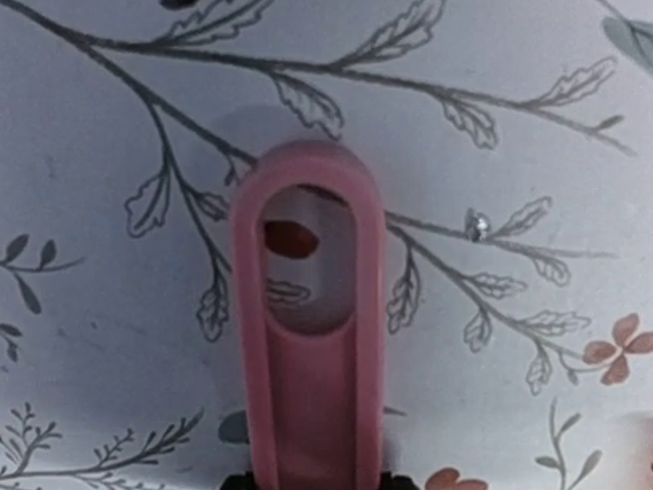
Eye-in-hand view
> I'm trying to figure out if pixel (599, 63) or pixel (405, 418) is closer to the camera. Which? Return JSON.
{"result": "pixel (599, 63)"}
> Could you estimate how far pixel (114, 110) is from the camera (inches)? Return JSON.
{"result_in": 2.8}
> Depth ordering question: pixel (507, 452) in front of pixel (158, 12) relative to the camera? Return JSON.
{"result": false}
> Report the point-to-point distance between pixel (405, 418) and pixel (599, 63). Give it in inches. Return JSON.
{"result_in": 2.6}
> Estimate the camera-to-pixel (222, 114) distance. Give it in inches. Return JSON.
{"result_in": 2.8}
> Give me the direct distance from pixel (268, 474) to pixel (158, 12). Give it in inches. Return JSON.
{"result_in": 2.9}
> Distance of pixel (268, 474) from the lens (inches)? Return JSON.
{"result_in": 3.4}
